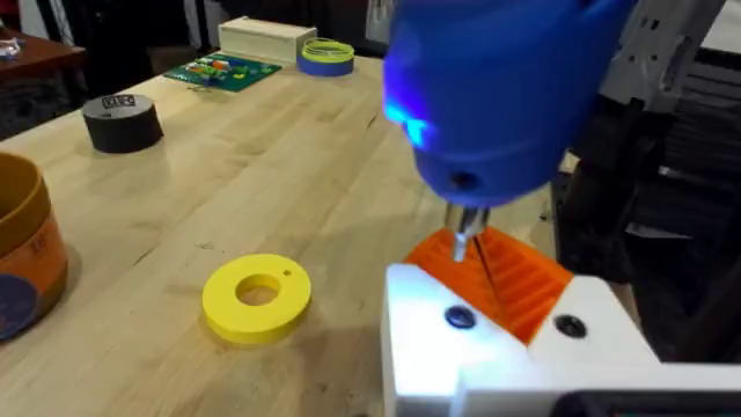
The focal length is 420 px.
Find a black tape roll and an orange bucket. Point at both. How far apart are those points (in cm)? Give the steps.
Black tape roll: at (122, 122), depth ~ 53.3 cm
Orange bucket: at (31, 247), depth ~ 30.1 cm
Offset in the image plane ~ 15.6 cm
Depth offset = 53.3 - 30.1 = 23.2 cm
Total distance = sqrt(offset in the image plane**2 + depth offset**2) = sqrt(15.6**2 + 23.2**2) = 28.0 cm
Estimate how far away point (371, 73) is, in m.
0.888
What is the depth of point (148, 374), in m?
0.302
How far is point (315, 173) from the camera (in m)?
0.546
